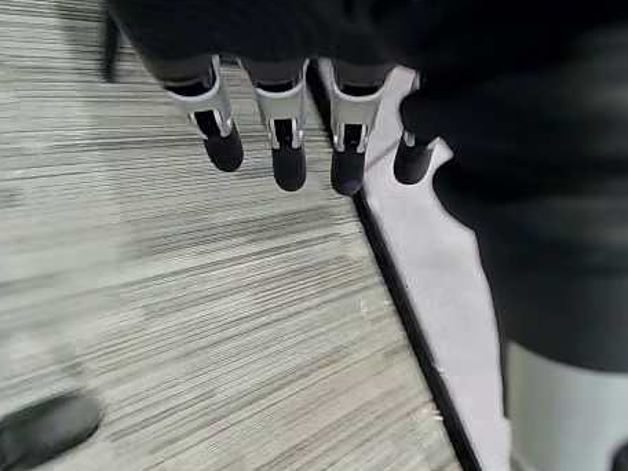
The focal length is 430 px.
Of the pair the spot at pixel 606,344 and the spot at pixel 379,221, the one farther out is the spot at pixel 379,221.
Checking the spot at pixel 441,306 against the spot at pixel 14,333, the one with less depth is the spot at pixel 14,333.
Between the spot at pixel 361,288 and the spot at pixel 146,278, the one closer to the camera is the spot at pixel 146,278.
